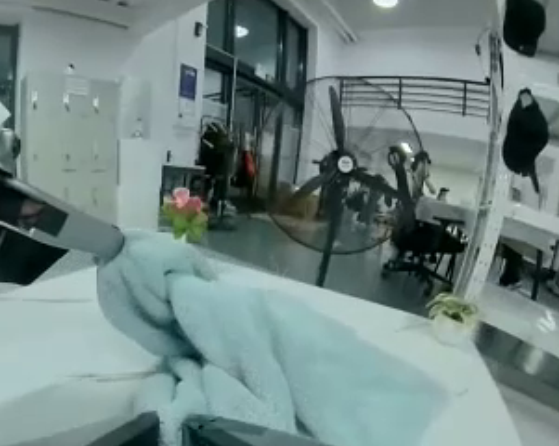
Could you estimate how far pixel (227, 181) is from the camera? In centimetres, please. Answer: 417.6 centimetres
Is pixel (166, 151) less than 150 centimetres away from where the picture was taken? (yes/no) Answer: no
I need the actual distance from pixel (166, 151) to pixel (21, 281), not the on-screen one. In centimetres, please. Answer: 356.1 centimetres
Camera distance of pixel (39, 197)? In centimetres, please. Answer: 13.7 centimetres
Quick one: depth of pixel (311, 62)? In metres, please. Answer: 6.030 metres
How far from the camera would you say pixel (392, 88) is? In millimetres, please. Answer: 6296 millimetres
